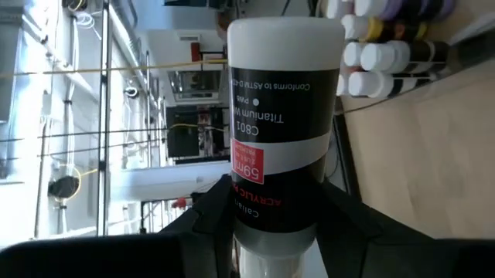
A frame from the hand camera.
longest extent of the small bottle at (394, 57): 0.085 m.
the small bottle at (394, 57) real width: 0.029 m.
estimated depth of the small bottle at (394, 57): 0.243 m.
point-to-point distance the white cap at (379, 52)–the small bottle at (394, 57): 0.016 m.
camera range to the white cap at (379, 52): 0.243 m.
